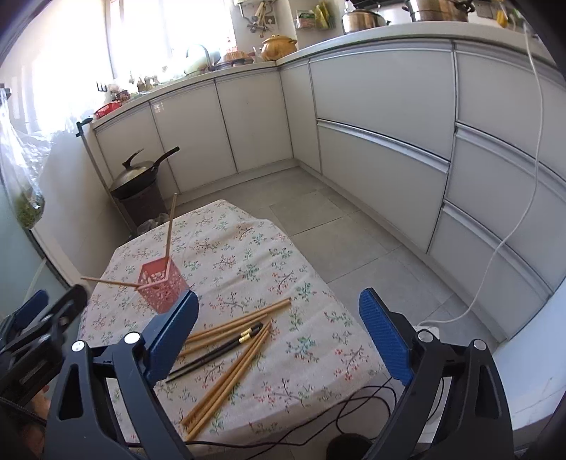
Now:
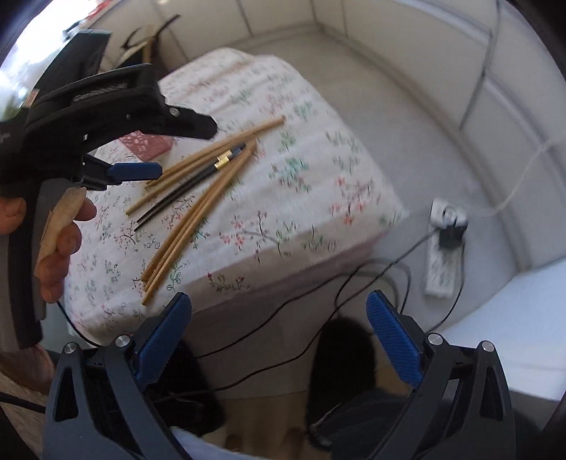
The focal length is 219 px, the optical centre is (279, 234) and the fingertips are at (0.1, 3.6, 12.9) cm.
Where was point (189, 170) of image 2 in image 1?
[214, 340]
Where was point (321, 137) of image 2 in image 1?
[321, 317]
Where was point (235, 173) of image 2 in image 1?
[258, 349]
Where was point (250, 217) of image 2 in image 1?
[276, 382]
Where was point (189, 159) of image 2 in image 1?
[212, 330]
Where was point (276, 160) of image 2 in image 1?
[289, 338]
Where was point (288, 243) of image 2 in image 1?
[308, 399]
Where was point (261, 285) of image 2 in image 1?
[290, 425]
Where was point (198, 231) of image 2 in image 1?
[234, 392]
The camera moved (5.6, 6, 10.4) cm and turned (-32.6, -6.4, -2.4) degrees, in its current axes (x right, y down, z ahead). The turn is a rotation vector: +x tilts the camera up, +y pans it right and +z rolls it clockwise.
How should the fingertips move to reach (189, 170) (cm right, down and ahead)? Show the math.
Match in image 1: (214, 340)
Lens distortion: significant, but it mostly cancels in the depth
With the camera's turn undone = (214, 340) rotated by (32.6, 6.4, 2.4) degrees = (244, 205)
Parallax in x = 244 - 189 = 55 px
Pixels from centre = 244 - 279 = -35 px
Depth = (focal length * move right - pixels from centre * move ahead) / parallax = (219 * 5.6 - (-35) * 10.4) / 55 = (1226.4 - (-364)) / 55 = 1590.4 / 55 = 28.9 cm
Right of the camera ~ -13.1 cm
Down from the camera ~ -9.2 cm
Offset = (right, down, depth) - fingertips = (-13.1, -9.2, 28.9) - (0.1, 3.6, 12.9) = (-13.2, -12.8, 16.0) cm
Between the fingers? no
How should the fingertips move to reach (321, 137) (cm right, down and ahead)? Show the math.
Match in image 1: (321, 317)
Lens distortion: too large to triangulate
Depth ~ 25.2 cm
Right of the camera ~ 5.2 cm
Down from the camera ~ -12.1 cm
Offset = (right, down, depth) - fingertips = (5.2, -12.1, 25.2) - (0.1, 3.6, 12.9) = (5.1, -15.7, 12.3) cm
Between the fingers? no
